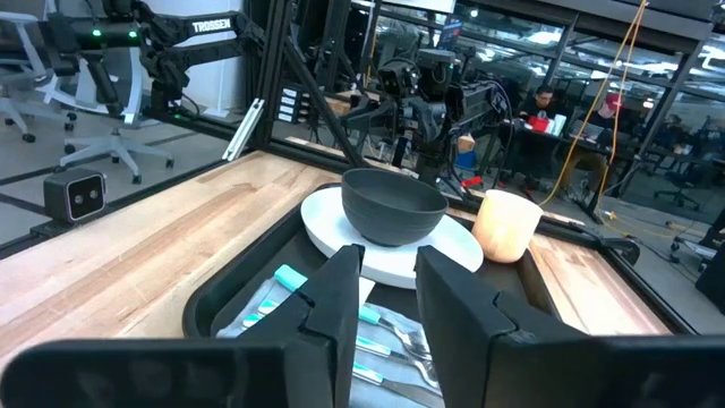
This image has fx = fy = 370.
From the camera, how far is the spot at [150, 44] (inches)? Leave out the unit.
30.6
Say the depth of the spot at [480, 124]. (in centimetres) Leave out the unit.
77.0
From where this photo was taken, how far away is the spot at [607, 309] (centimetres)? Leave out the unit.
50.9
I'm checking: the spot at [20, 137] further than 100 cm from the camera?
Yes.
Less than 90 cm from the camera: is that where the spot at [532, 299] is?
Yes.
